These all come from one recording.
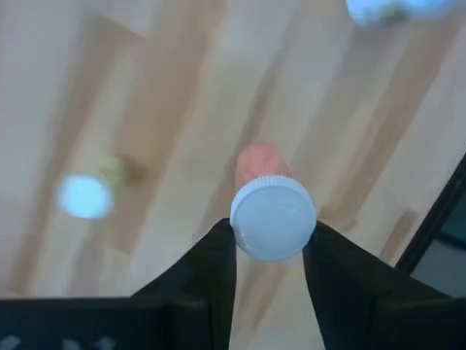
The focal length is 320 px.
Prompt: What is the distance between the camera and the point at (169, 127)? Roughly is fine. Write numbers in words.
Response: twenty-four centimetres

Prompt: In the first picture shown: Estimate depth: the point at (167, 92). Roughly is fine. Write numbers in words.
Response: twenty-three centimetres

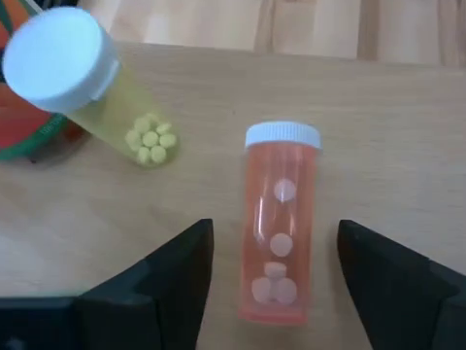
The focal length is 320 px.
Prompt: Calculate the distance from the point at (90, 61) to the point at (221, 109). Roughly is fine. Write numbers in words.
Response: seven centimetres

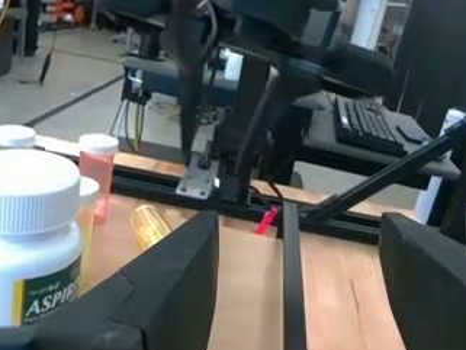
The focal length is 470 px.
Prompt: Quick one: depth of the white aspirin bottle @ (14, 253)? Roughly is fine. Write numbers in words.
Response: nineteen centimetres

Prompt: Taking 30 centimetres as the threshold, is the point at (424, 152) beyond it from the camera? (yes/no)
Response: yes

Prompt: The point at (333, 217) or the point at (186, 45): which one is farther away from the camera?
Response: the point at (333, 217)

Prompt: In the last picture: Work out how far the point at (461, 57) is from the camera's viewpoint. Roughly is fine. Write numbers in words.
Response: three hundred forty-seven centimetres

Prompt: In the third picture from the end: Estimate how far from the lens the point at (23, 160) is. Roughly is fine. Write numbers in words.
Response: twenty-four centimetres

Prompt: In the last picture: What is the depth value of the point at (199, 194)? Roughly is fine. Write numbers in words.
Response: seventy-four centimetres

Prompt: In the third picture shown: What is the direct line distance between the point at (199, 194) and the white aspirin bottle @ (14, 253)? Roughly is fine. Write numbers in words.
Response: fifty-six centimetres

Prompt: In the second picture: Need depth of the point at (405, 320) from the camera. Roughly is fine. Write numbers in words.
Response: seven centimetres

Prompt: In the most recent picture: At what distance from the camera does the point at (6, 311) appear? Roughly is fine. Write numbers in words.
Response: nineteen centimetres

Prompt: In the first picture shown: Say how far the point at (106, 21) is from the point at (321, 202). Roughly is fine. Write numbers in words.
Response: twenty-one centimetres

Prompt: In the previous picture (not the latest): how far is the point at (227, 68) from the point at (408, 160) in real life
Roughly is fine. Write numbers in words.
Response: eight centimetres

